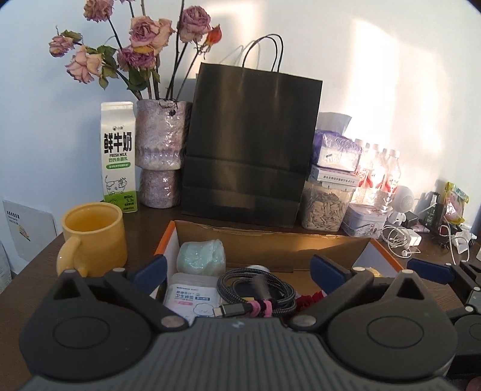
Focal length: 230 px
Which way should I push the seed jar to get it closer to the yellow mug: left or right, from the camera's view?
left
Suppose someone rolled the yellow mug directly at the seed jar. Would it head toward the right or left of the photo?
right
